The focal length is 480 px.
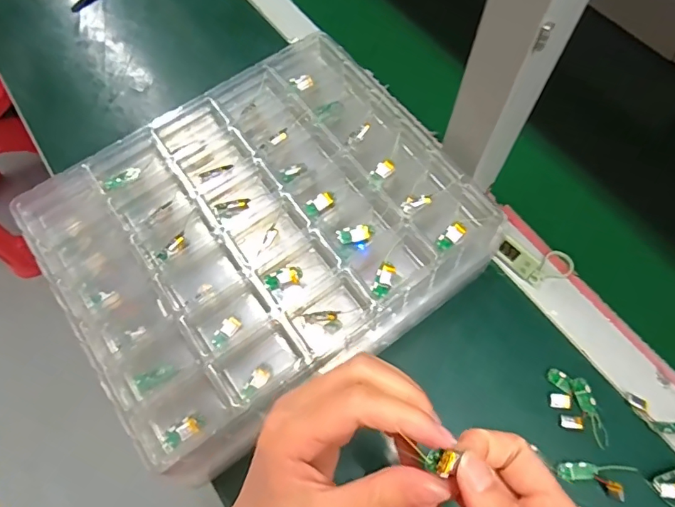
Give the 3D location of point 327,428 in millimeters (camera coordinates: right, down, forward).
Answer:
(-5, 77, 211)

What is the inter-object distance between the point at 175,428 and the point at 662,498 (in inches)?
13.80

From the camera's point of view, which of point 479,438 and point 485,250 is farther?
point 485,250

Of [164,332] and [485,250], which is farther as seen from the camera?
[485,250]

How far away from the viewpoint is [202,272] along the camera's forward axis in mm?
363

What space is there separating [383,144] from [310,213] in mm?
85

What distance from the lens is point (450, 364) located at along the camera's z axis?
0.402 meters

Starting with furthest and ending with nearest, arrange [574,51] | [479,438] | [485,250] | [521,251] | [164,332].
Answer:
[574,51]
[521,251]
[485,250]
[164,332]
[479,438]

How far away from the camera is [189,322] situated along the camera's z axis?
0.330 meters

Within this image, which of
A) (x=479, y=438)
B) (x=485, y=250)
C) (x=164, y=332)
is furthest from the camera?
(x=485, y=250)

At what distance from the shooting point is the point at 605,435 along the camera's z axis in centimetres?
36.8

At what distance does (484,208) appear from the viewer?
0.358m

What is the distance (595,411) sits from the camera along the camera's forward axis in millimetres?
376

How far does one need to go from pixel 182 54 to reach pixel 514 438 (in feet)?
1.759

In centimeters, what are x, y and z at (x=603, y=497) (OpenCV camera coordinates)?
(19.3, 17.7, 35.3)

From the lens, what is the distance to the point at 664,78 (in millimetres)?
819

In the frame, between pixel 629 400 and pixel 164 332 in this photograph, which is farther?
pixel 629 400

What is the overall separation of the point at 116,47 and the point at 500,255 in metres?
0.490

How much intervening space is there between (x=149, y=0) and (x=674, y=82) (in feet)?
2.751

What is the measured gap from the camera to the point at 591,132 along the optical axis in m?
0.906

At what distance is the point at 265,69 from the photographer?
40.7 centimetres

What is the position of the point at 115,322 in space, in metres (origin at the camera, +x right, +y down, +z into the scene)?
(-0.164, 0.051, 0.350)

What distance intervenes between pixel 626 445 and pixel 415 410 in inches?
9.70
